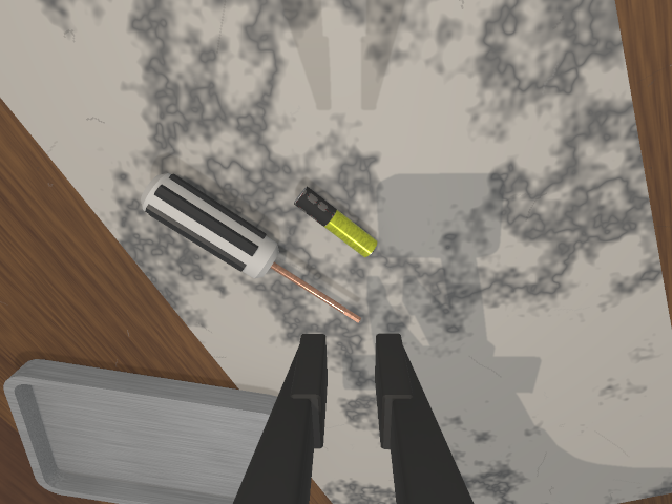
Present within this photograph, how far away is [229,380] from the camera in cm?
24.5

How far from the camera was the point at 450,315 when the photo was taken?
8.28 inches

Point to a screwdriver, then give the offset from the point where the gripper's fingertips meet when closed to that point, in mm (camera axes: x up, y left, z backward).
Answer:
(219, 231), offset (35, 56, -79)

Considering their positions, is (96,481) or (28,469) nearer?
(96,481)

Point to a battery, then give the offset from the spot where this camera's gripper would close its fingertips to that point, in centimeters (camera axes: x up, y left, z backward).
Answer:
(335, 222), offset (4.0, 0.4, -8.5)

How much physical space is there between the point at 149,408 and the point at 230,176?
0.18 metres

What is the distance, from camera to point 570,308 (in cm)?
20.3

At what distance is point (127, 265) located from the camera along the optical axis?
21.0 centimetres

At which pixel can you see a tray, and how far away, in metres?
(134,434), 0.269 metres

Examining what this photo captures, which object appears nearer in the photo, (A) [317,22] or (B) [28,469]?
(A) [317,22]

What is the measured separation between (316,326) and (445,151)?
0.12 metres

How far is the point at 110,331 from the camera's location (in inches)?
9.16

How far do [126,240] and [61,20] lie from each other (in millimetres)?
101

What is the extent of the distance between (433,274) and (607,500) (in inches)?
9.09

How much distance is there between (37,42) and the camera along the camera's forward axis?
162mm

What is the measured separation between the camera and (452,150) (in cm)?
17.0

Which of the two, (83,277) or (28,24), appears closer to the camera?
(28,24)

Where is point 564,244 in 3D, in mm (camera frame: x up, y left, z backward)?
(4, -112, -187)

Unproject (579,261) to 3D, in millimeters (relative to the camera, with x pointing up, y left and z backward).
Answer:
(-5, -122, -191)

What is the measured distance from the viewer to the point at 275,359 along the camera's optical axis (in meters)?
0.23
